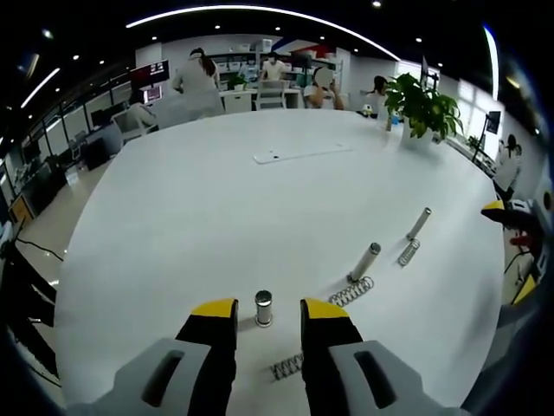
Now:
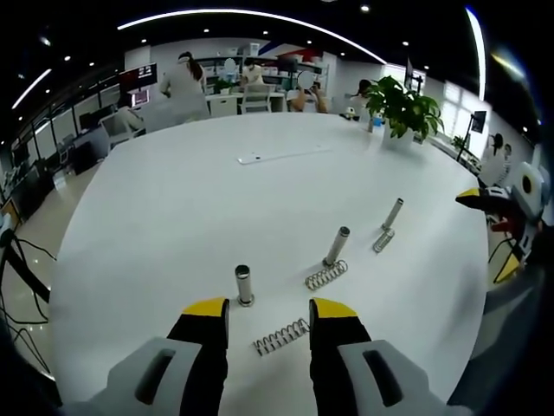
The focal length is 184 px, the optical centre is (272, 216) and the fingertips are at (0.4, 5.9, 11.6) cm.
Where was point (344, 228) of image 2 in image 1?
[375, 244]
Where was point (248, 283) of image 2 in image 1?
[268, 308]
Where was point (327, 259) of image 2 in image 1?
[352, 275]
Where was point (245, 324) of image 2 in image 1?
[262, 345]
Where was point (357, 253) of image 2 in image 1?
[383, 267]
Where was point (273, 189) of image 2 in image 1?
[293, 192]
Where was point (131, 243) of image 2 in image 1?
[139, 247]
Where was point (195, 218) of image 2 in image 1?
[208, 223]
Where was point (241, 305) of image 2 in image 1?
[258, 325]
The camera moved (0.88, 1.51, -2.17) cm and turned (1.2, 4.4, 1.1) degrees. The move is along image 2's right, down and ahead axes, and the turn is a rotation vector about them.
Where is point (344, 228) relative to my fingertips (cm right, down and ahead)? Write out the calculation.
In image 1: (375, 244)
Lens distortion: too large to triangulate
Depth by eye: about 17.4 cm
Right of the camera: about 7.2 cm
Down from the camera: about 1.2 cm
From the fingertips = (right, down, depth) - fingertips = (7.2, 1.2, 17.4) - (0.4, 5.9, 11.6) = (6.8, -4.7, 5.8) cm
Would the fingertips close on that exact spot? no
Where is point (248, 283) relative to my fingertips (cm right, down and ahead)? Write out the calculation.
In image 1: (268, 308)
Lens distortion: too large to triangulate
Depth by eye: about 14.0 cm
Right of the camera: about -2.0 cm
Down from the camera: about 5.5 cm
From the fingertips = (right, down, depth) - fingertips = (-2.0, 5.5, 14.0) - (0.4, 5.9, 11.6) = (-2.4, -0.4, 2.4) cm
Would the fingertips close on that exact spot? no
